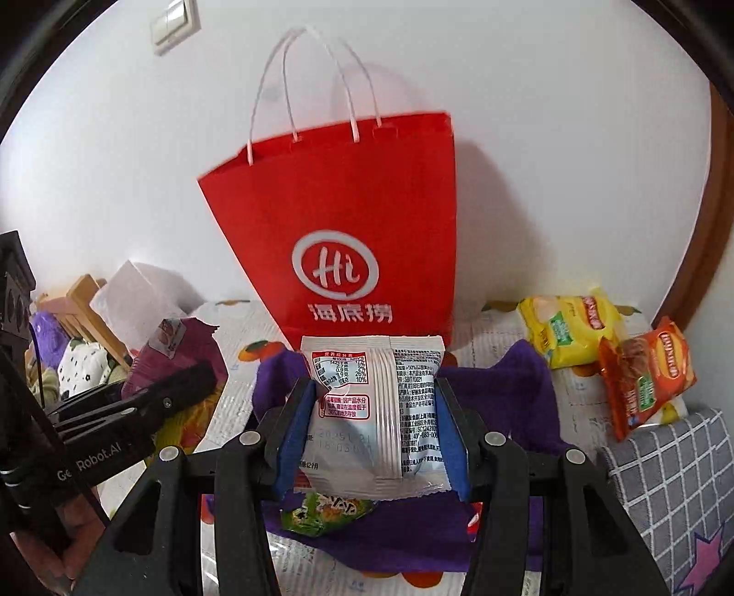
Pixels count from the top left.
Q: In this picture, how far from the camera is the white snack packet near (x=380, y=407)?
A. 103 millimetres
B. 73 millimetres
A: A
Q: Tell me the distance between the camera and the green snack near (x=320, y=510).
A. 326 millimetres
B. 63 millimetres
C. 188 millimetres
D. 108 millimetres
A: C
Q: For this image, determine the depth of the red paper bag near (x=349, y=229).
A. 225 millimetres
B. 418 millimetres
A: A
